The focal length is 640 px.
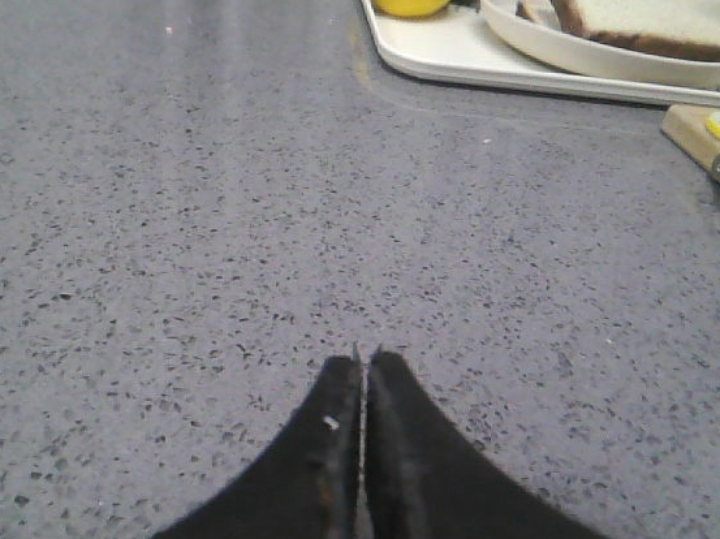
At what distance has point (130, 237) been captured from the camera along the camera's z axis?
0.220 meters

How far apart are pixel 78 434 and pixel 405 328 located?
0.096 meters

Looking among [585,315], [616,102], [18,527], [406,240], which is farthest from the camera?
[616,102]

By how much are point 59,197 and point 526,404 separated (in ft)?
0.579

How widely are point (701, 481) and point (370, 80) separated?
11.02 inches

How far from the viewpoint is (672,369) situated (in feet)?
0.671

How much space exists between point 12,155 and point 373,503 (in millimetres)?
219

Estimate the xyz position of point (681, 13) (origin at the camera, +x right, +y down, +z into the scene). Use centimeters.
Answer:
(21.8, -17.4, 43.1)

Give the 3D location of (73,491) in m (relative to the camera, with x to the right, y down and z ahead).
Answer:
(-0.063, 0.049, 0.143)

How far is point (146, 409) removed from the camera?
0.163 meters

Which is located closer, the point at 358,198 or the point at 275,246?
the point at 275,246

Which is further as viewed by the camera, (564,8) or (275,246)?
(564,8)

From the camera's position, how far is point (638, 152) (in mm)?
346

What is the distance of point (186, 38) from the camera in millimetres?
392

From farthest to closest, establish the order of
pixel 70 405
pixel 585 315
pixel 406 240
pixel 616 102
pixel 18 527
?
pixel 616 102 → pixel 406 240 → pixel 585 315 → pixel 70 405 → pixel 18 527

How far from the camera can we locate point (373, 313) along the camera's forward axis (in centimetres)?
20.6

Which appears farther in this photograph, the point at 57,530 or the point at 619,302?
the point at 619,302

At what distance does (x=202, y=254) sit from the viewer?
0.217 m

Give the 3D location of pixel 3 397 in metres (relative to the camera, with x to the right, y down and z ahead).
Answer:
(-0.088, 0.032, 0.160)

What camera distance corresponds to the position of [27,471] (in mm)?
145

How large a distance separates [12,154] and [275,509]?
0.765 feet

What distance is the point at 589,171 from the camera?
1.043 feet

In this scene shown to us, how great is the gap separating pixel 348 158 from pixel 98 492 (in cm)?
18.6
